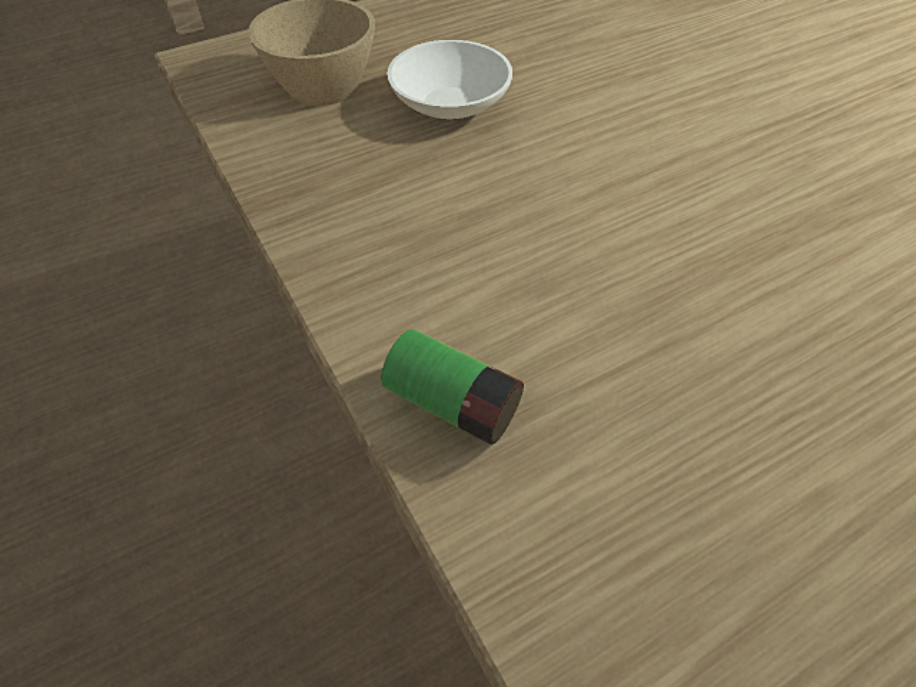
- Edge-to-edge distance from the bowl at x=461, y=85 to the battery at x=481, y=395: 192 millimeters
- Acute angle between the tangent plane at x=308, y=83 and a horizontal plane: 68 deg
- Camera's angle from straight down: 37 deg
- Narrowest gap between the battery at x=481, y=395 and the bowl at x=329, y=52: 233 millimeters
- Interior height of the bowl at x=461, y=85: 24 millimeters
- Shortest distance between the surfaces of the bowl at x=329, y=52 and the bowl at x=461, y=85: 17 millimeters
